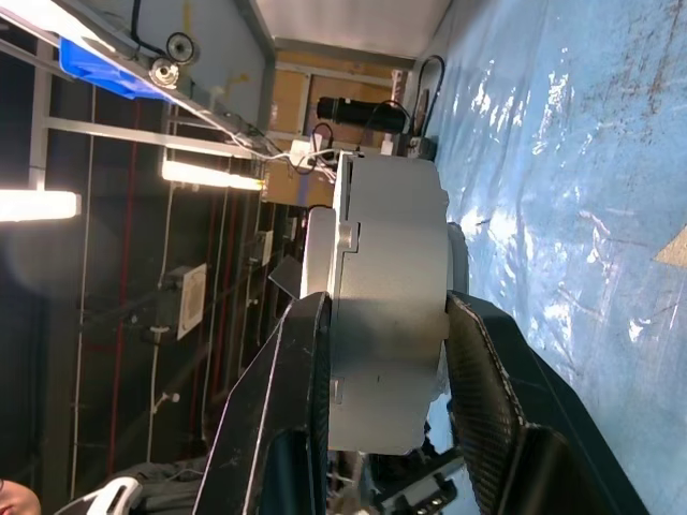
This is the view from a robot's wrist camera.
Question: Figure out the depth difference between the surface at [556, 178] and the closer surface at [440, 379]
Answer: 19.3 cm.

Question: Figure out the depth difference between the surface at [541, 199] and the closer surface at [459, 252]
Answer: 20.8 cm.

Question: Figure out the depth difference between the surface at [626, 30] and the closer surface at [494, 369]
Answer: 18.0 cm.

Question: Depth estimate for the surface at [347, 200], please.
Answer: 10.2 cm.

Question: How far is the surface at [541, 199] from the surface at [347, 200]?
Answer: 26.2 cm.

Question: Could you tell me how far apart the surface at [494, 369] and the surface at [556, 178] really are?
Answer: 27.3 cm.

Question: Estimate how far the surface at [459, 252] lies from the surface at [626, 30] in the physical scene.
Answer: 24.2 cm.

